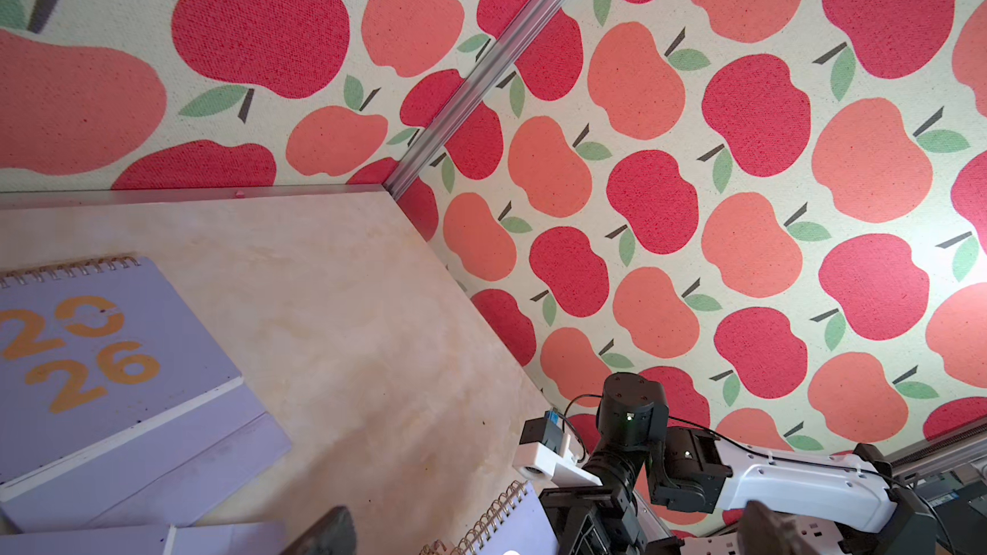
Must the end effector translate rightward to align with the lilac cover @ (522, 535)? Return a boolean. false
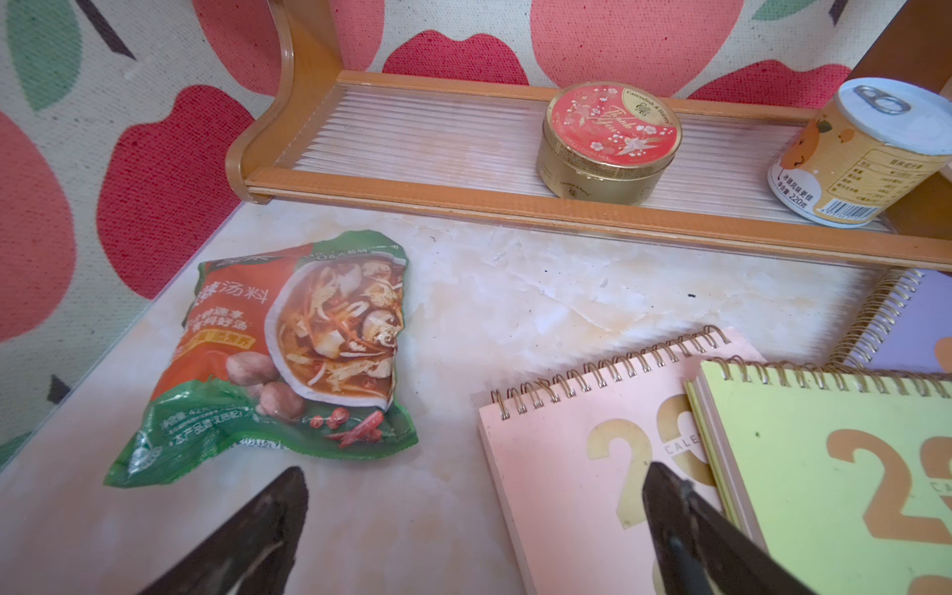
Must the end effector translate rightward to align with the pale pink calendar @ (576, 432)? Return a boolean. true
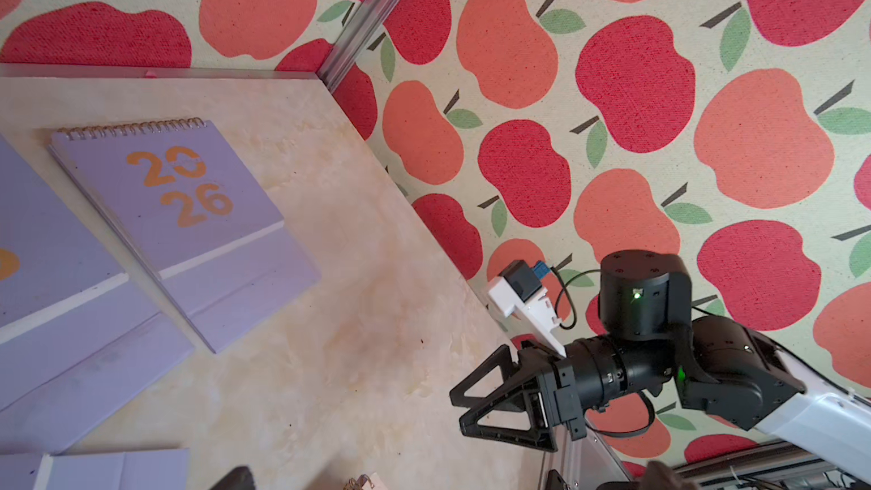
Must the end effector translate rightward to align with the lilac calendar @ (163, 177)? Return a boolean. false
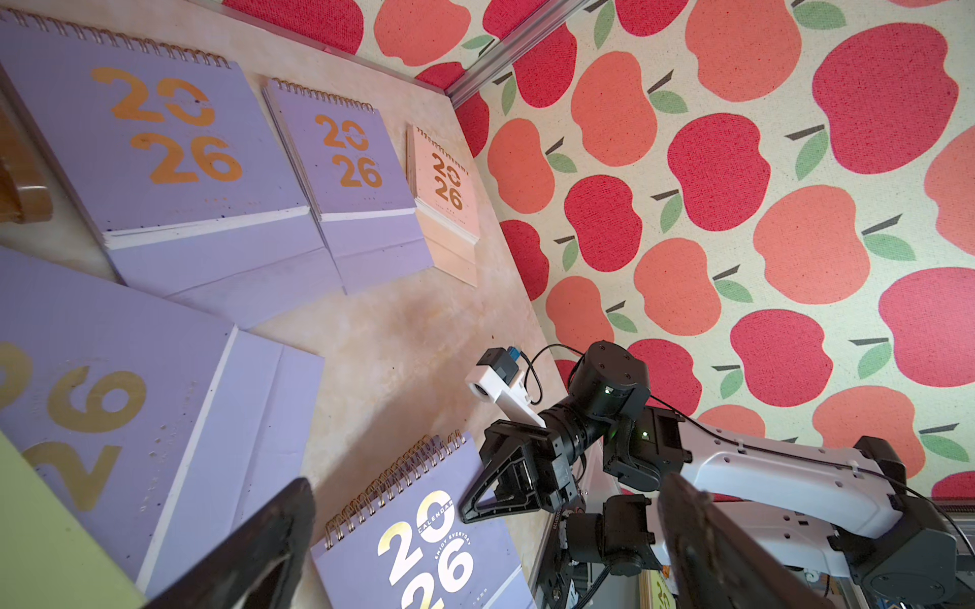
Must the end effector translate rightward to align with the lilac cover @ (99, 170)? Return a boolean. false
